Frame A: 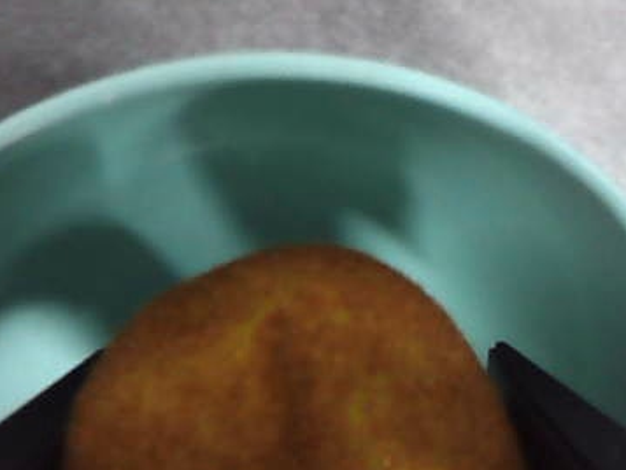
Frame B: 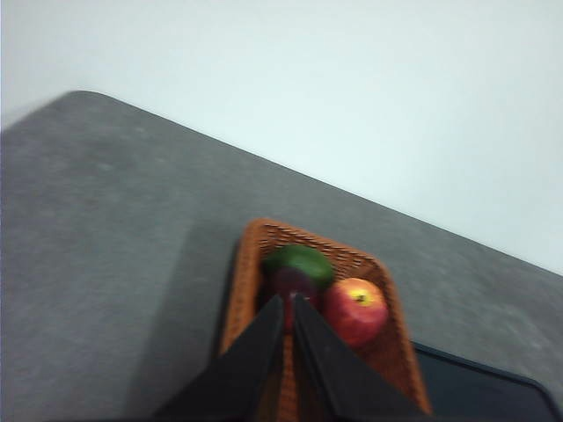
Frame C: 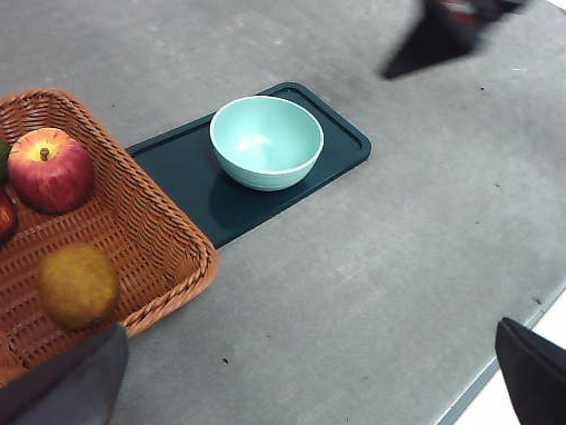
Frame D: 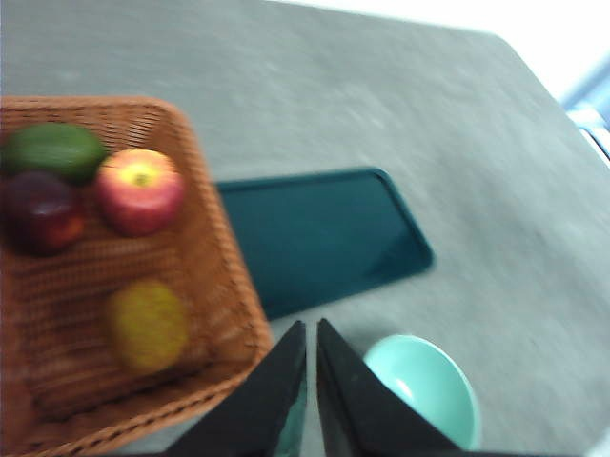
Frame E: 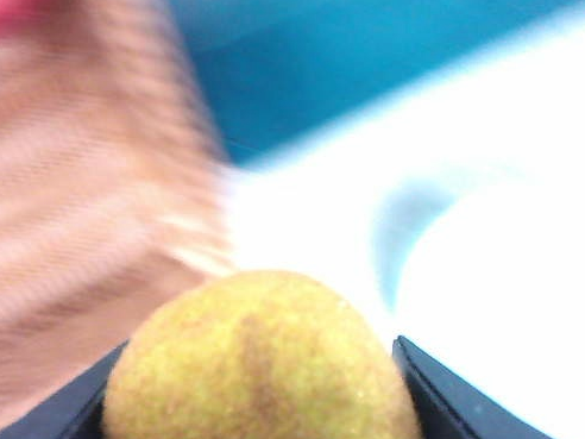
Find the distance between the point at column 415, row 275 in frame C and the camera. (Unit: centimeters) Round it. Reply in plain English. Somewhere near 51 cm.
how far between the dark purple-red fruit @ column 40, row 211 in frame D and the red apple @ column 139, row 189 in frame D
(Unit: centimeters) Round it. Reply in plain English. It's about 7 cm.
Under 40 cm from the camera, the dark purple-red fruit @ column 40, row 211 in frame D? yep
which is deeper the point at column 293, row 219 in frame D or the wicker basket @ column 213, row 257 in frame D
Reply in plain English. The point at column 293, row 219 in frame D is the more distant one.
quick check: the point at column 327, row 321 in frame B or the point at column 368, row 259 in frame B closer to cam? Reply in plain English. The point at column 327, row 321 in frame B is closer.
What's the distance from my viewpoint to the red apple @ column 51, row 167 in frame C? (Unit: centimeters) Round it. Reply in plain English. The depth is 45 cm.
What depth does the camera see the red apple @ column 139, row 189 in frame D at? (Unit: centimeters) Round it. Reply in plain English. That's 35 cm.
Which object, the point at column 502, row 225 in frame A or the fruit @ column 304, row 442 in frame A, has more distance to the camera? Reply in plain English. Probably the point at column 502, row 225 in frame A.
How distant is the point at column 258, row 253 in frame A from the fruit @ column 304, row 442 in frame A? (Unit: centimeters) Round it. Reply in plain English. approx 3 cm
